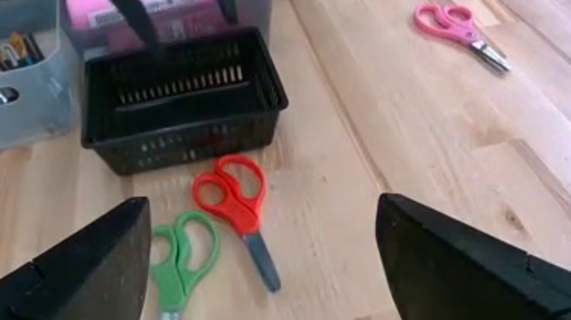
Given the black basket at (185, 105) and the red scissors at (238, 209), which one is farther from the end-effector's fingertips?
(A) the black basket
(B) the red scissors
Answer:
A
How must the red scissors at (238, 209) translate in the camera frame (left/right, up/down, forward/back) to arrive where the green scissors at (177, 279) is?
(A) 0.041m left, 0.042m down and 0.033m back
(B) 0.041m right, 0.042m up and 0.033m back
(C) 0.041m left, 0.042m up and 0.033m back
(D) 0.041m right, 0.042m down and 0.033m back
Answer:
A
